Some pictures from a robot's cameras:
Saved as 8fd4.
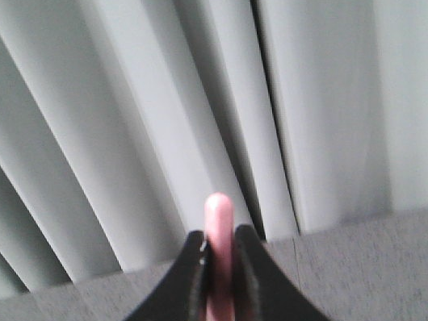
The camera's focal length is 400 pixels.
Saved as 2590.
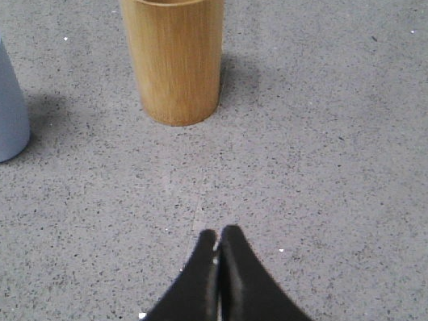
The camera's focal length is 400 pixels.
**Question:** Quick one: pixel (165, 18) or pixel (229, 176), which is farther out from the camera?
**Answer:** pixel (229, 176)

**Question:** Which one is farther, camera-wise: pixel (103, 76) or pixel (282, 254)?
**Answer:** pixel (103, 76)

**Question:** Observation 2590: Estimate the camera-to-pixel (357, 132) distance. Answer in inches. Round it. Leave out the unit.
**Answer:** 15

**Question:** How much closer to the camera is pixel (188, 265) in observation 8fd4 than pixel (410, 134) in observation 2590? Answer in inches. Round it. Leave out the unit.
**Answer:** 12

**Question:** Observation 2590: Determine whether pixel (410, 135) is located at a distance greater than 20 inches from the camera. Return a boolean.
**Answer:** false

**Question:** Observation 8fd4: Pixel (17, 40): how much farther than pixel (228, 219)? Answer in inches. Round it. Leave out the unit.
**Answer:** 11

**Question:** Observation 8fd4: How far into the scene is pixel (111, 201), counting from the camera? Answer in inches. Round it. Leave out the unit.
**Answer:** 19

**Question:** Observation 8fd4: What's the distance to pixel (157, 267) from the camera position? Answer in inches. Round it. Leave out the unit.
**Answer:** 21

